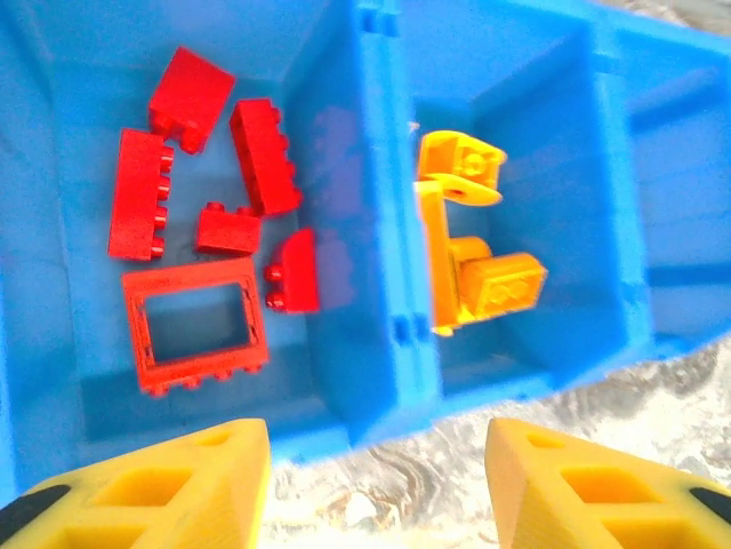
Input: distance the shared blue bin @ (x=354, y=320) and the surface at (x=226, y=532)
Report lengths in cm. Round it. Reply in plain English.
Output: A string stretched from the shared blue bin @ (x=354, y=320) to the surface at (x=226, y=532) would measure 15 centimeters.
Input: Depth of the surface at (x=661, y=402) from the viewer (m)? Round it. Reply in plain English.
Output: From where the picture was taken, the surface at (x=661, y=402) is about 0.44 meters away.
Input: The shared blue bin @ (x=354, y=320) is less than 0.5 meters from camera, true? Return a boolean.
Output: true
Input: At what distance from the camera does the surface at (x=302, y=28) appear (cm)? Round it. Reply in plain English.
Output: Looking through the camera, the surface at (x=302, y=28) is about 23 centimeters away.
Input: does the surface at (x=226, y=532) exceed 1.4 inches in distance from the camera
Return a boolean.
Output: true
